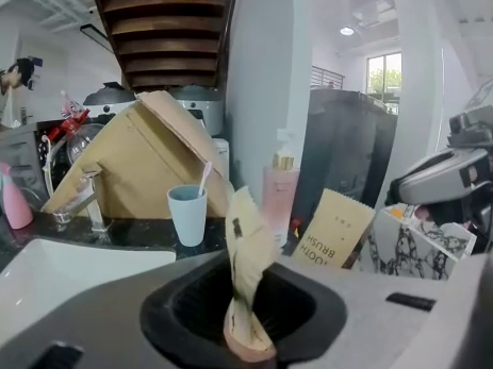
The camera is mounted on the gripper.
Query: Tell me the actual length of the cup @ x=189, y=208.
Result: approximately 13.7 cm
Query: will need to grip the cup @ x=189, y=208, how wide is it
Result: approximately 6.7 cm
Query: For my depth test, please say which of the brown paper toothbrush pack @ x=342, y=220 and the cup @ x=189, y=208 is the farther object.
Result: the cup
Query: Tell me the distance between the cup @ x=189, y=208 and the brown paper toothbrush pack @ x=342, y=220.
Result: approximately 25.8 cm
